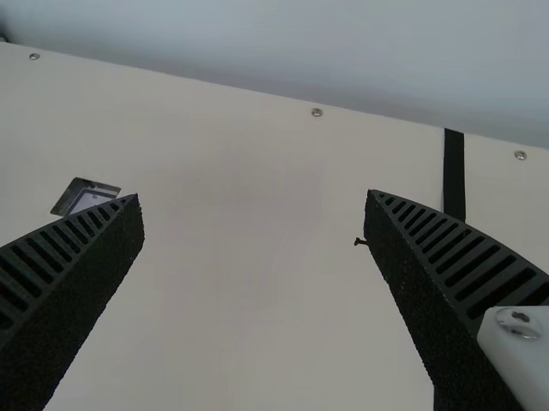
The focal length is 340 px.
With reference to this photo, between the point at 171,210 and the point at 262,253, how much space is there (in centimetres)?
11.4

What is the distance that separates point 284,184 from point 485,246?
0.314 metres

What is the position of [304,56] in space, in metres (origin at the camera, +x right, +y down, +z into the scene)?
(0.039, -0.201, 0.455)

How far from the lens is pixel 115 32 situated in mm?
511

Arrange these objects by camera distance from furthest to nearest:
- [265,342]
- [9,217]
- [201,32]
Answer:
[201,32]
[9,217]
[265,342]

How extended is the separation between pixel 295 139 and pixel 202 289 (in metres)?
0.215

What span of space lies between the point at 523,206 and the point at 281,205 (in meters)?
0.271

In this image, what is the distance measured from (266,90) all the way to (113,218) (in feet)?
1.481

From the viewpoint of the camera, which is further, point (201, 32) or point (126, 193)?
point (201, 32)

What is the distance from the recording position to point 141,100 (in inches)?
18.28

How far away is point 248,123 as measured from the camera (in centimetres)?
44.0

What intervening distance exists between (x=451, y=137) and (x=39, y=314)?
0.463 m

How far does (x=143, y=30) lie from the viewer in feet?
1.620

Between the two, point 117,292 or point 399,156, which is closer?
point 117,292

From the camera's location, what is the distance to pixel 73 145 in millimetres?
422

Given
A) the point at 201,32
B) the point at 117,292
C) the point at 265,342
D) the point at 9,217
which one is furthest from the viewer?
the point at 201,32

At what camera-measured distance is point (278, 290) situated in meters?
0.325

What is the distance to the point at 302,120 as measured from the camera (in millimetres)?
443

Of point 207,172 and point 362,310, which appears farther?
point 207,172

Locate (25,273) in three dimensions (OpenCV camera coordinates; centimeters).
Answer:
(-5.7, 1.6, 7.5)

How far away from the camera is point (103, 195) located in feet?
1.260

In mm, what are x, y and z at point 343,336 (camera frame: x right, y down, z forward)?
(61, 119, 302)

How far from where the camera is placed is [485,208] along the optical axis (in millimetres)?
371
